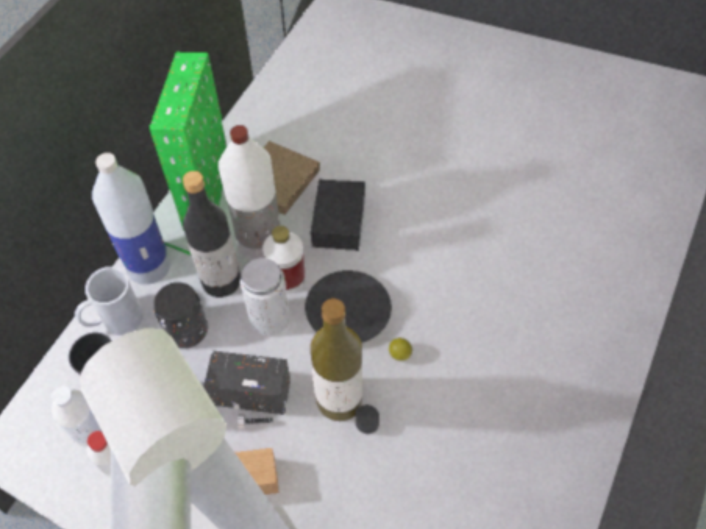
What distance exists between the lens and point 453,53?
1.745 meters

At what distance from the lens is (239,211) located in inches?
52.14

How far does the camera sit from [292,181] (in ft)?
4.986

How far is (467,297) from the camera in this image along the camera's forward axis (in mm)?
1405

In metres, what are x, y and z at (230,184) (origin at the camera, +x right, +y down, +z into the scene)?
(-0.203, -0.133, 1.268)

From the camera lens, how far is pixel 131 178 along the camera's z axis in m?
1.233

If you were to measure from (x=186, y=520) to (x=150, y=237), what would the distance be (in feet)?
2.684

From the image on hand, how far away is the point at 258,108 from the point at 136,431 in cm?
123.1

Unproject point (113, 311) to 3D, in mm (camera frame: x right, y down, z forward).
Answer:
(-412, 82, 1291)

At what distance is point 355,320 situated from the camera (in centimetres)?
137.5

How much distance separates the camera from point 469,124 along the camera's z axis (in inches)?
64.14

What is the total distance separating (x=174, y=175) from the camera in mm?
1341

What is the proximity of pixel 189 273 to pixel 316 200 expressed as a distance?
0.277 m

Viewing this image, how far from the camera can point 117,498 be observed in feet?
1.836

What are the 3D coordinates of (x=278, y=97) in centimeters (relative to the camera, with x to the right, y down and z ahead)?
(-16.2, -37.0, 168.6)
